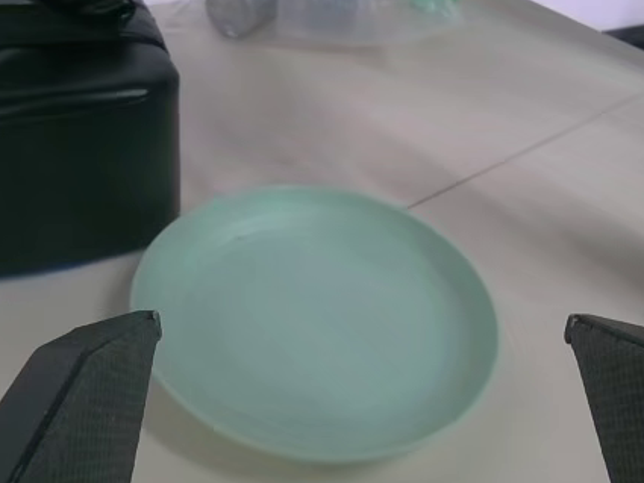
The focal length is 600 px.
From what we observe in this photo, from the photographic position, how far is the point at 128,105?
314 millimetres

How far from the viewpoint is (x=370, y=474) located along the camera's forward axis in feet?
0.871

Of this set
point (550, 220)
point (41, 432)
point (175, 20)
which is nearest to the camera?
point (41, 432)

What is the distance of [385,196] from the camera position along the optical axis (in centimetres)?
43.7

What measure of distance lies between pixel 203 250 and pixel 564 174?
1.012ft

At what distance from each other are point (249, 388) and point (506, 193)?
0.270 meters

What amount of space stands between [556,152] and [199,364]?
0.376 meters

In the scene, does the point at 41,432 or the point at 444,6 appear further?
the point at 444,6

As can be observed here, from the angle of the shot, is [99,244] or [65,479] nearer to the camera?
[65,479]

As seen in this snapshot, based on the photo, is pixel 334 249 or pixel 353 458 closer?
pixel 353 458

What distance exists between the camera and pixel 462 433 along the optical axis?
0.952 feet

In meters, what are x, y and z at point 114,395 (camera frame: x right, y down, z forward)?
(-0.029, 0.021, 0.081)

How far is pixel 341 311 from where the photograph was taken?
0.337 metres

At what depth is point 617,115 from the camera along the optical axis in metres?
0.603

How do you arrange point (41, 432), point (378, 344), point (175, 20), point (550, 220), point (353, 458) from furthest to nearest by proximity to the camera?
point (175, 20), point (550, 220), point (378, 344), point (353, 458), point (41, 432)

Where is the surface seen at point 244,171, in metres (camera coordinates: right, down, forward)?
(-0.056, -0.050, 0.438)

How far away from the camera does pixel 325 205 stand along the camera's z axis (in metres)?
0.391

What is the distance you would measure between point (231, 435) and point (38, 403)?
201 mm

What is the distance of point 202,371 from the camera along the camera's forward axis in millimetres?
289

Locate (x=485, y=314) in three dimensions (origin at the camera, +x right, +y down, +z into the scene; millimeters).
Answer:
(91, 41, 332)

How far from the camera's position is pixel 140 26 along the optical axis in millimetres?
349

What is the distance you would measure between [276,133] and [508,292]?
0.723 feet

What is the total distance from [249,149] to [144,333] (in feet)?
1.225
